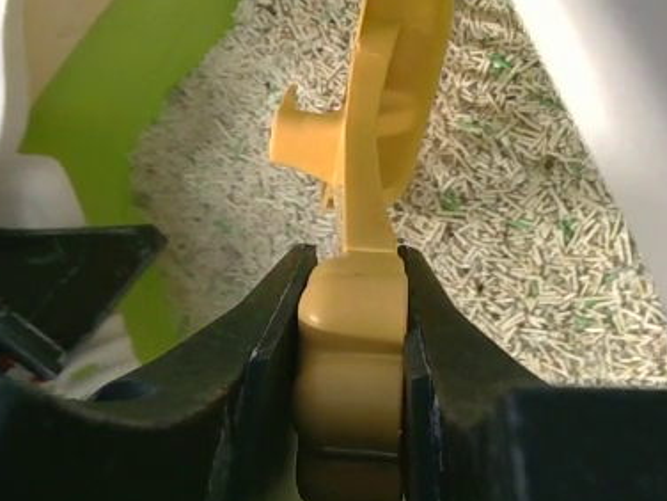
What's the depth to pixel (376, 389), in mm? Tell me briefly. Pixel (376, 389) appears at a camera distance of 108 mm.
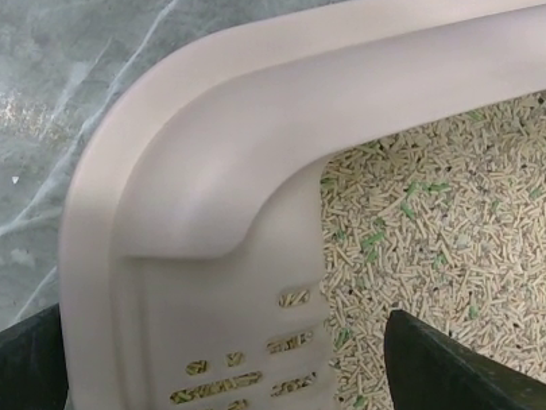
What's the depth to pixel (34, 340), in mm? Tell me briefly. Pixel (34, 340) appears at a camera distance of 114 mm.
